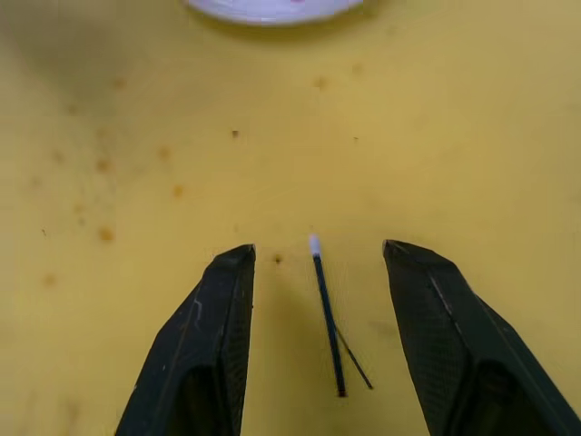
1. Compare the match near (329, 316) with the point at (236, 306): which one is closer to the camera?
point at (236, 306)
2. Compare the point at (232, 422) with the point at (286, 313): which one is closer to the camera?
point at (232, 422)
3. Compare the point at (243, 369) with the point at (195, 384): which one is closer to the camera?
point at (195, 384)
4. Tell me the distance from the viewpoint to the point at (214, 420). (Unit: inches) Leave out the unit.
2.5
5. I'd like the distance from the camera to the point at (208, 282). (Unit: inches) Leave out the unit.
3.0
